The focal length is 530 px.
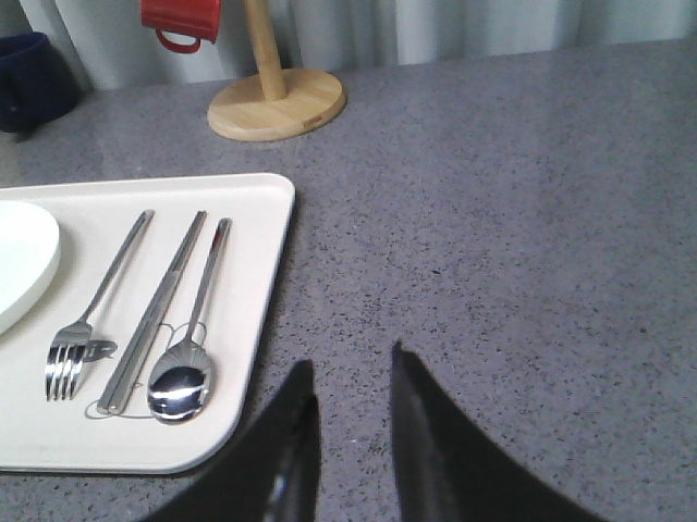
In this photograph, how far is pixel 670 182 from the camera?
0.411 m

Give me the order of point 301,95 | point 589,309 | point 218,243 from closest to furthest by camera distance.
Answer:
point 589,309 < point 218,243 < point 301,95

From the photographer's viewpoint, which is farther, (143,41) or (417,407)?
(143,41)

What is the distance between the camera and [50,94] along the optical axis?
618mm

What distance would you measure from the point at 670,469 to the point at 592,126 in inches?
12.70

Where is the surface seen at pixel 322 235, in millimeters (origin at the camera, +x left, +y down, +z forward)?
(17, -10, 411)

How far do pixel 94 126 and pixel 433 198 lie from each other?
0.401 metres

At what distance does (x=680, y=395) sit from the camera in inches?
10.94

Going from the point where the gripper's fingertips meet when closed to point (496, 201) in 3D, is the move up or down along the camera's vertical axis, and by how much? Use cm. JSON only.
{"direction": "up", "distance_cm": 6.8}

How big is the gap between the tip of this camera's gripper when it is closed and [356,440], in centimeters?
17.7

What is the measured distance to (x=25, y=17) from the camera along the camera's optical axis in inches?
26.03

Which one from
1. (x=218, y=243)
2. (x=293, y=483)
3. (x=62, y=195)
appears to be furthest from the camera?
(x=62, y=195)

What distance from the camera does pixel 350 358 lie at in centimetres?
31.9

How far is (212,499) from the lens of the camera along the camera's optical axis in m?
0.066

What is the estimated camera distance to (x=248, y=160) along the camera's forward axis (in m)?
0.509

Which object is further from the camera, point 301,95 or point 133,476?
point 301,95

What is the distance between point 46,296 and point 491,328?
313 mm

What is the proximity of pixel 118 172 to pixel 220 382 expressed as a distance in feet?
0.954

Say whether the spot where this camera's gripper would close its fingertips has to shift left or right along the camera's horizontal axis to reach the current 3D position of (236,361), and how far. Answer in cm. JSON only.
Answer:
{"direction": "left", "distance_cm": 6.9}

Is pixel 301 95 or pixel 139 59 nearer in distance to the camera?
pixel 301 95

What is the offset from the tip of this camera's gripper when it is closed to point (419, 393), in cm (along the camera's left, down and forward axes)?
(-1.0, -0.7, -2.3)

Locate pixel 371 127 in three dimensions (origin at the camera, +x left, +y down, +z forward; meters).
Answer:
(-0.027, -0.120, 0.531)

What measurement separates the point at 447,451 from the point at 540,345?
0.257 meters

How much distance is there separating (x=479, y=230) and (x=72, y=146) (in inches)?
17.15

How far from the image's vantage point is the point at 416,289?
0.356 m

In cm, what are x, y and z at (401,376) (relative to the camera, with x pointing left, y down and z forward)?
(-1.1, 2.4, 10.0)

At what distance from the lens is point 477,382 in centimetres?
29.7
